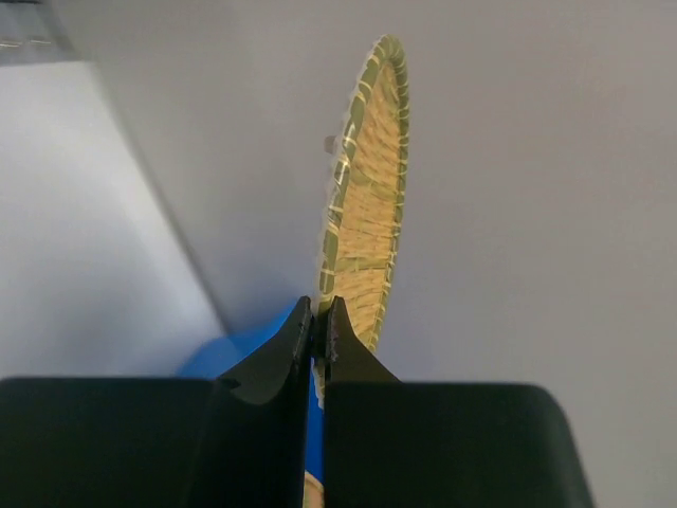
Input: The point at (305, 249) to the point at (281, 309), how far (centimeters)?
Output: ~9.9 centimeters.
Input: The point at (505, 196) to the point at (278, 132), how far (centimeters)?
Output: ~22.1 centimeters.
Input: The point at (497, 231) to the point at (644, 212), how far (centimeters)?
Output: ~11.6 centimeters.
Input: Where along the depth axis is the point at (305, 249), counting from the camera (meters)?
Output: ~0.465 meters.
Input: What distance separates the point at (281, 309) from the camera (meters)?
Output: ~0.521 meters.
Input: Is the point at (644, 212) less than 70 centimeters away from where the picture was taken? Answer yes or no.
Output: Yes.
